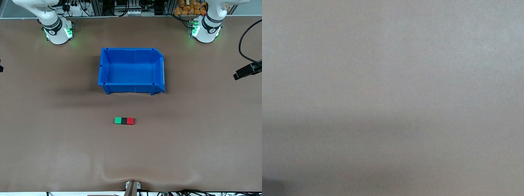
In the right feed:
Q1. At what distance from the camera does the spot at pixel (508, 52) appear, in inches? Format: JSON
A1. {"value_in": 22.5}

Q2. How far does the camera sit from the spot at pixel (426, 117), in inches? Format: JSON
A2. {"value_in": 23.6}

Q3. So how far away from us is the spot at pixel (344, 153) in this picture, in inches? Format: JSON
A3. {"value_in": 24.6}

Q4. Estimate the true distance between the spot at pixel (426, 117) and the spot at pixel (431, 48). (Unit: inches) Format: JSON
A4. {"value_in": 4.4}

